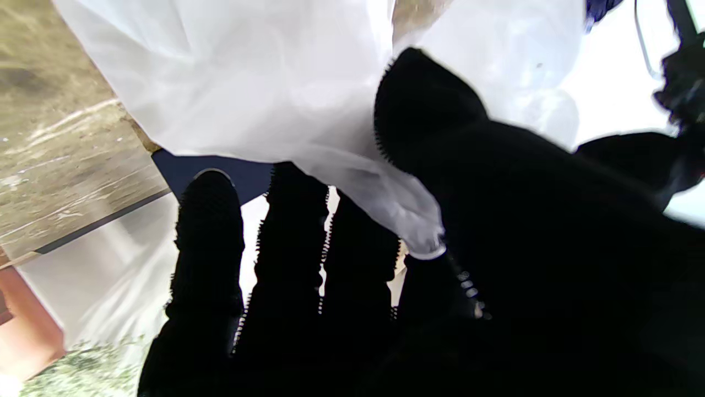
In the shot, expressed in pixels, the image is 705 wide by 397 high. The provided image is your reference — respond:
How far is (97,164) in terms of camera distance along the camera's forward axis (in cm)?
20.9

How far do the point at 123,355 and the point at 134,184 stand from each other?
341 millimetres

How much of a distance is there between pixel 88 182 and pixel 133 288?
0.36 meters

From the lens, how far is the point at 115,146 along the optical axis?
0.647 feet

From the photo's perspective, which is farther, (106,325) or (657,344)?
(106,325)

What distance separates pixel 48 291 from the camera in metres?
0.45

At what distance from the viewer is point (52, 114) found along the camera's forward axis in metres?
0.13

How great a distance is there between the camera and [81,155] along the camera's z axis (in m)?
0.18

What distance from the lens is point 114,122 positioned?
0.537 ft

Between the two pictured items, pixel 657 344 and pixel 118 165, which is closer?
pixel 657 344

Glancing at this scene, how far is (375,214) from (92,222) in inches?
19.52

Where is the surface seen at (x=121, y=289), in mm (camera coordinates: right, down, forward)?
(-370, 155, 502)

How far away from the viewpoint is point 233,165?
10.64 inches

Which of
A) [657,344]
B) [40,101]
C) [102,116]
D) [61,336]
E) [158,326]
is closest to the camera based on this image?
[657,344]

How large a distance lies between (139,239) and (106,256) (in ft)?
0.17

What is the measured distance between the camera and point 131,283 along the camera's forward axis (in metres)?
0.51

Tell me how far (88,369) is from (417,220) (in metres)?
0.62

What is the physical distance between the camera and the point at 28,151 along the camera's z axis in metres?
0.14

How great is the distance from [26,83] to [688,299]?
175mm

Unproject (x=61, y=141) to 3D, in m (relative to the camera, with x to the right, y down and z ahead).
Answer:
(-0.144, -0.028, 0.152)

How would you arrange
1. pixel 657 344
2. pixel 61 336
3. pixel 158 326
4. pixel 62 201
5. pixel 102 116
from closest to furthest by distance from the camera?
pixel 657 344 < pixel 102 116 < pixel 62 201 < pixel 61 336 < pixel 158 326

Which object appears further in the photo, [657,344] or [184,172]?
[184,172]

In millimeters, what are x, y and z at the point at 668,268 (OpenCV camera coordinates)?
(45, 10, 41)
